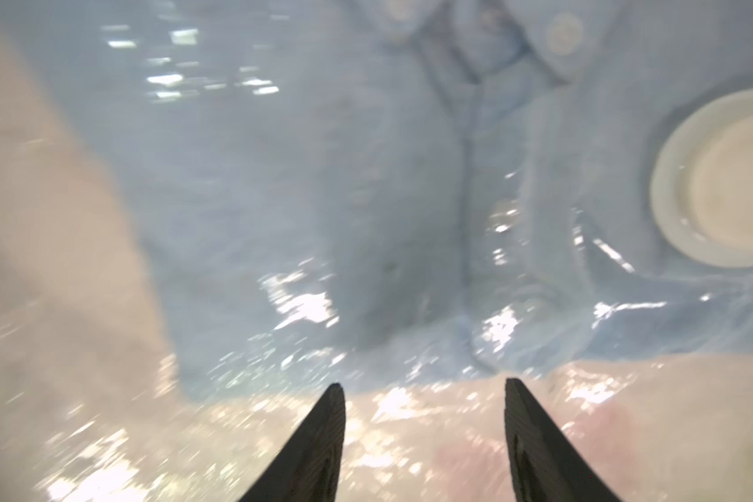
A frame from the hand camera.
> Question for the scene: gripper goes 0.12m ahead in its facing direction — is the round white valve cap at (749, 176) still beyond it? Yes or no?
no
> If I want the fingers aimed exactly at the round white valve cap at (749, 176), how do I shift them without going forward? Report lengths in m. Just the number. Positive means right and up.
(0.13, 0.05)
